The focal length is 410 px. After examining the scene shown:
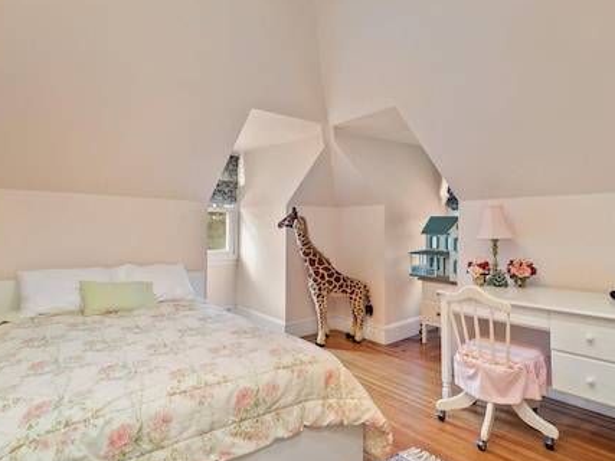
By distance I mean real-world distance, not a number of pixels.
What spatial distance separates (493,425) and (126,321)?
2372 mm

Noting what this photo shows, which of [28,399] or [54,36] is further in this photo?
[54,36]

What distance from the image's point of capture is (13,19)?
232 cm

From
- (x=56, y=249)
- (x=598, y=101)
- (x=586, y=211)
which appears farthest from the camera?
(x=56, y=249)

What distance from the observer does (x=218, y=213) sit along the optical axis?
5026 mm

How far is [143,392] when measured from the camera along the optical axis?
5.09 feet

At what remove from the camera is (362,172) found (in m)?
4.00

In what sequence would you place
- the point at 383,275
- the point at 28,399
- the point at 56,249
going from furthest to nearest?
the point at 383,275, the point at 56,249, the point at 28,399

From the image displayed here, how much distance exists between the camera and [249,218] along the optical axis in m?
4.94

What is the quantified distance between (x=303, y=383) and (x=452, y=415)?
136cm

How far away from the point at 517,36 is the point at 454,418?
2.35 meters

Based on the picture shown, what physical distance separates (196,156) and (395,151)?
2007mm

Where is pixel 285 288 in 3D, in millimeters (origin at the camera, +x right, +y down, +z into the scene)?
(-222, 634, 4407)

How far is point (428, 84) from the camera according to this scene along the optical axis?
2.77 metres

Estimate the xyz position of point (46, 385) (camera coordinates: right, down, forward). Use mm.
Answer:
(-986, 590, 1595)

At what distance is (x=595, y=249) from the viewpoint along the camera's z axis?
2626 millimetres

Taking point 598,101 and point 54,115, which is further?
point 54,115

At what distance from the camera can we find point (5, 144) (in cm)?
285

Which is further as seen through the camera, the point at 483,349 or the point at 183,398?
the point at 483,349

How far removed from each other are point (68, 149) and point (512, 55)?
3.05 m

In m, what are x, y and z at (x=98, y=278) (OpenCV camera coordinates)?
(-1.54, 0.36, 3.10)

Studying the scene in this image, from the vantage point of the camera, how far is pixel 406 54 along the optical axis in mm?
2706

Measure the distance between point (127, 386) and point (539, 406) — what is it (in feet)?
8.58
